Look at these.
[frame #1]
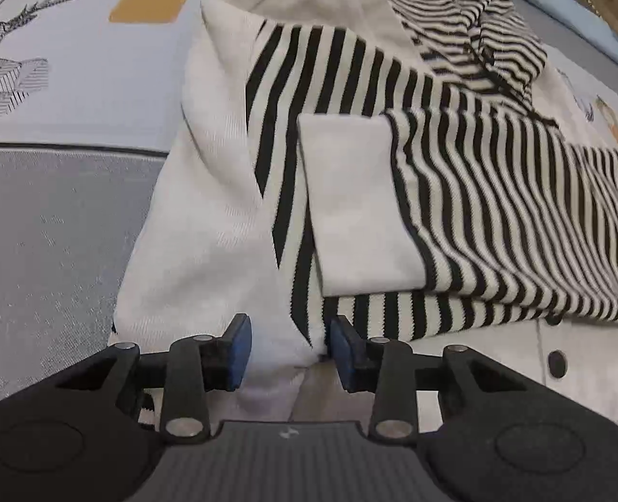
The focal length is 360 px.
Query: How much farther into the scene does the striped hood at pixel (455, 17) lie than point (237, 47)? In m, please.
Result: 0.093 meters.
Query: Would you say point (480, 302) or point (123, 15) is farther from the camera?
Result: Point (123, 15).
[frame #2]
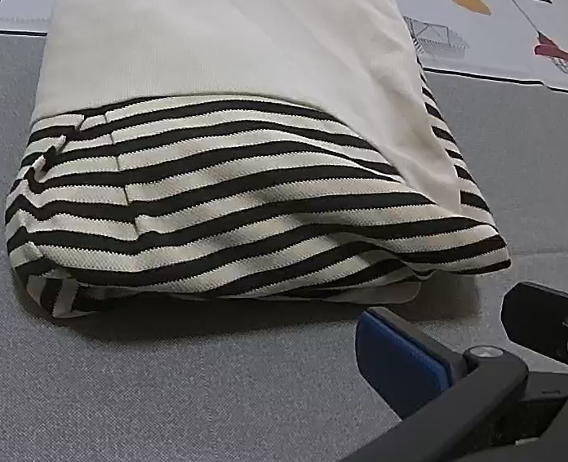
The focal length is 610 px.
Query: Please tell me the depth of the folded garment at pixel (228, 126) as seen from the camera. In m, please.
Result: 0.307 meters.
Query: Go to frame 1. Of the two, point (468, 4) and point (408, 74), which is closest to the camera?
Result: Point (408, 74).
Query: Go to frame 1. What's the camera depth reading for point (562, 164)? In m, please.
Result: 0.233 meters.
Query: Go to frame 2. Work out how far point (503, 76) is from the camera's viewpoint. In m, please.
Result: 0.575 meters.
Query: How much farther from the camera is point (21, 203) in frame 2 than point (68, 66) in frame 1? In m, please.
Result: 0.090 meters.
